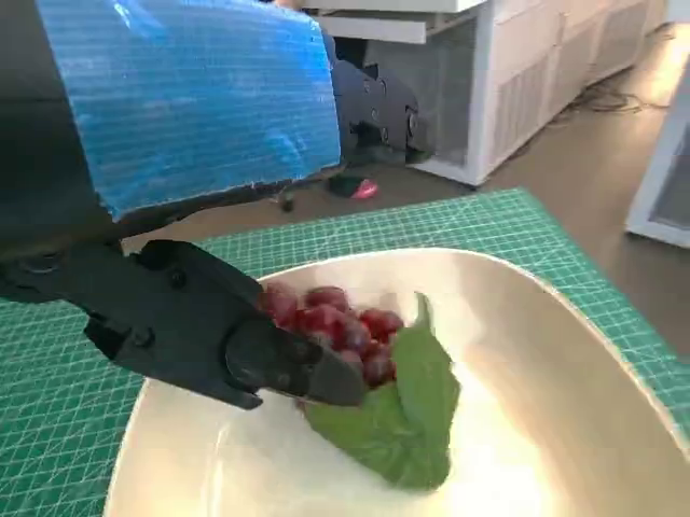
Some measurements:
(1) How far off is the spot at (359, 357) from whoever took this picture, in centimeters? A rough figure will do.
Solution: About 21 cm.
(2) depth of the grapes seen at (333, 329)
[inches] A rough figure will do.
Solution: 9 in from the camera.
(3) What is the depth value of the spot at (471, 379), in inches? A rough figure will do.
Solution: It's about 10 in away.
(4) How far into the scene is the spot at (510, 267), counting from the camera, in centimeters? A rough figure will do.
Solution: 25 cm.
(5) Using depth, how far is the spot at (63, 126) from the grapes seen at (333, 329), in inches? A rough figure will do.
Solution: It comes to 7 in.
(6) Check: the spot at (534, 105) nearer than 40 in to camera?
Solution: No
